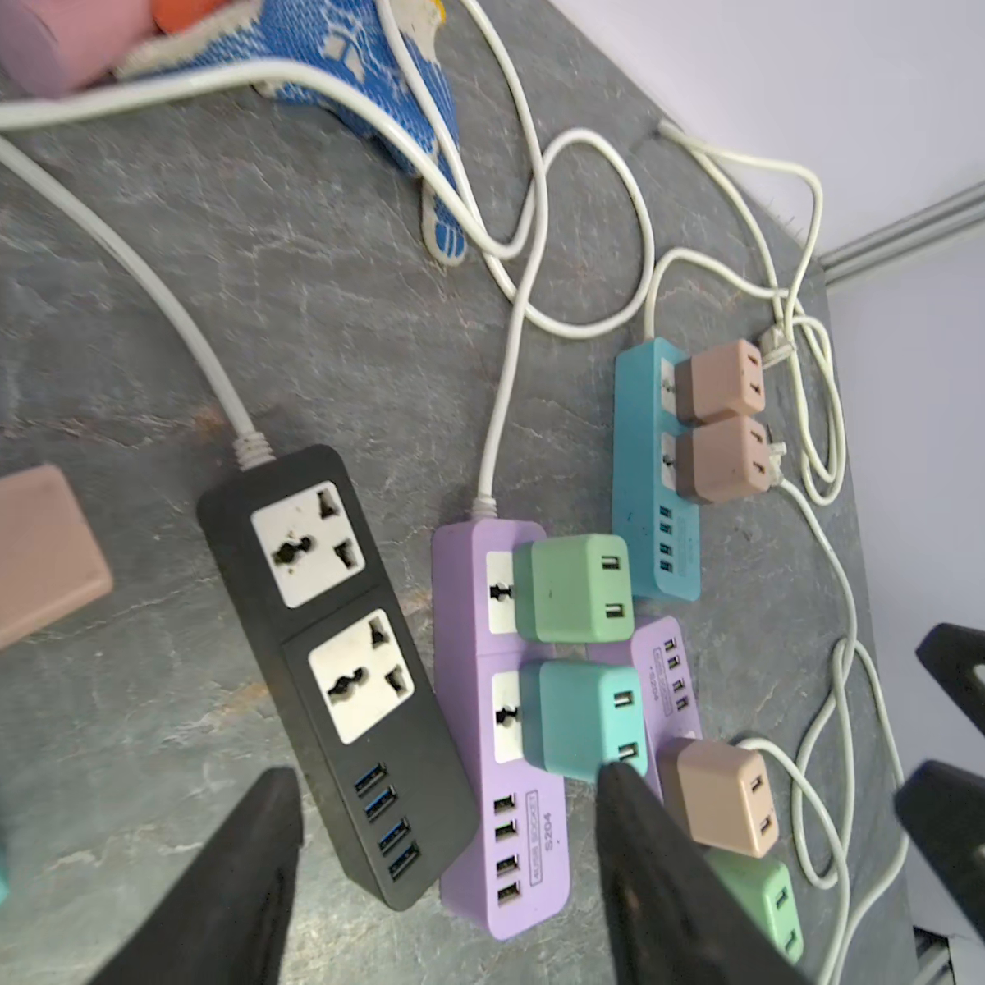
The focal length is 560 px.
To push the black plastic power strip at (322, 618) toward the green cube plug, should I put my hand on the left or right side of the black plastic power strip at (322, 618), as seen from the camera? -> left
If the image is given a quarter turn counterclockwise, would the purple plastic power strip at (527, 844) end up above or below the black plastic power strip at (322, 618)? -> above
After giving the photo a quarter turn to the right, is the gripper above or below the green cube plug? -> above
